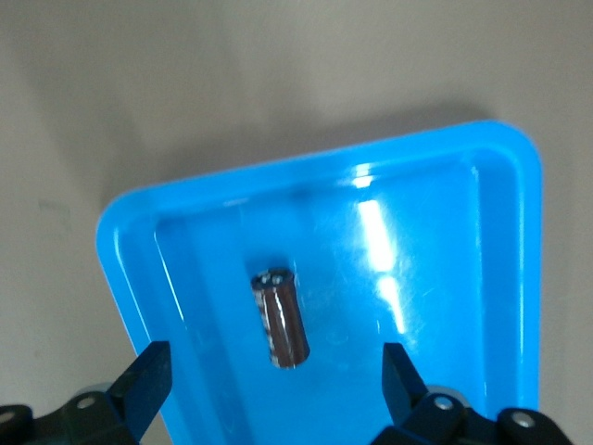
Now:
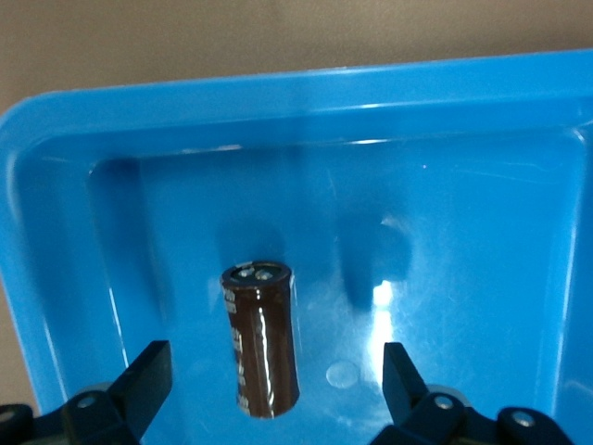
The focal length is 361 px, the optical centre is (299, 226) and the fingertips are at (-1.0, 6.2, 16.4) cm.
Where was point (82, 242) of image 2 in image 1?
[156, 269]
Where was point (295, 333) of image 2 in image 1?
[302, 312]
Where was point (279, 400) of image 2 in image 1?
[297, 355]
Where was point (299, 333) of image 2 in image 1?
[305, 312]
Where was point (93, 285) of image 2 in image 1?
[165, 293]
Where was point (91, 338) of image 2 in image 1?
[167, 323]
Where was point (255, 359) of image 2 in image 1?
[278, 332]
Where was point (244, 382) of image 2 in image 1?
[273, 347]
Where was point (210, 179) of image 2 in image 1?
[234, 222]
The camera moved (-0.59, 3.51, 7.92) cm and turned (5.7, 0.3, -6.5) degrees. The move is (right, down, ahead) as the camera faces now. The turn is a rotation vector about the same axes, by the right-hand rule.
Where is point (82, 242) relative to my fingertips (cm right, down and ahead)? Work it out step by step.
Match in image 1: (156, 269)
Lens distortion: small
Without the rotation = (156, 269) rotated by (-5.7, -0.3, 6.5) degrees = (146, 289)
Disparity in x = 146 − 82 = 64 px
Pixels from centre = 146 − 299 = -153 px
Depth = (focal length × move right − pixels from centre × move ahead) / disparity = (361 × (-0.59) − (-153) × 7.92) / 64 = (-212.99 − (-1211.76)) / 64 = 998.77 / 64 = 15.6 cm
Right of the camera = (x − centre x) × depth / focal length = (82 − 299) × 15.6 / 361 = -9.4 cm
Down from the camera = (y − centre y) × depth / focal length = (242 − 226) × 15.6 / 361 = 0.7 cm
Offset = (right, down, depth) − fingertips = (-9.4, 0.7, 15.6) − (-1.0, 6.2, 16.4) = (-8.4, -5.5, -0.8) cm
Between the fingers? no
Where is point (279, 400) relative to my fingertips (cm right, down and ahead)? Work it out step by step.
Match in image 1: (297, 355)
Lens distortion: small
Without the rotation = (297, 355) rotated by (-5.7, -0.3, 6.5) degrees = (278, 396)
Disparity in y = 396 − 400 = -4 px, too small to triangulate
Depth by eye ≈ 15.1 cm
Right of the camera = (x − centre x) × depth / focal length = (279 − 299) × 15.1 / 361 = -0.8 cm
Down from the camera = (y − centre y) × depth / focal length = (400 − 226) × 15.1 / 361 = 7.3 cm
Offset = (right, down, depth) − fingertips = (-0.8, 7.3, 15.1) − (-1.0, 6.2, 16.4) = (0.2, 1.1, -1.3) cm
Between the fingers? yes
